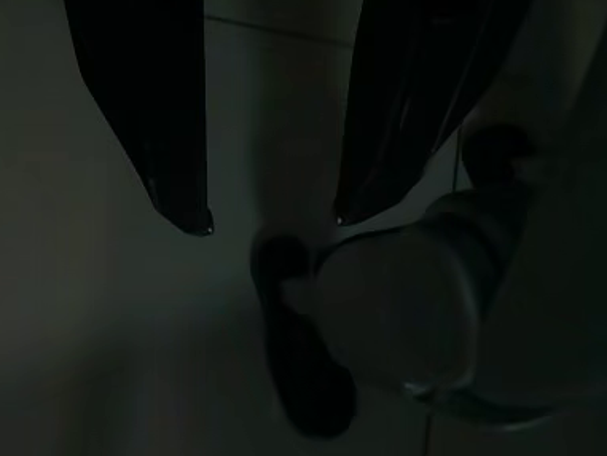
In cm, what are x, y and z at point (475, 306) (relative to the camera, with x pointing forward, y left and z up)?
(25.7, -6.7, -3.1)

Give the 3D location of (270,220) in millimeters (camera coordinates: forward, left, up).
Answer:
(634, 34, 6)

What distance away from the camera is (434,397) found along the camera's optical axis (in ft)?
1.024

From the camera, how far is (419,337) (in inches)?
11.37

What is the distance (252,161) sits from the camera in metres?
0.647

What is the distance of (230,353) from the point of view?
598 millimetres

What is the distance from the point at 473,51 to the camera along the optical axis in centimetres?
7.7

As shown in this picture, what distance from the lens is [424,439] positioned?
23.63 inches

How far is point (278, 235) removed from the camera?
2.073 feet

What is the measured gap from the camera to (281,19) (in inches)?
26.86

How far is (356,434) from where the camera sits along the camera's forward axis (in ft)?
1.930

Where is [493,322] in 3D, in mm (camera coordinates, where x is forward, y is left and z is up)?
(251, -72, -37)
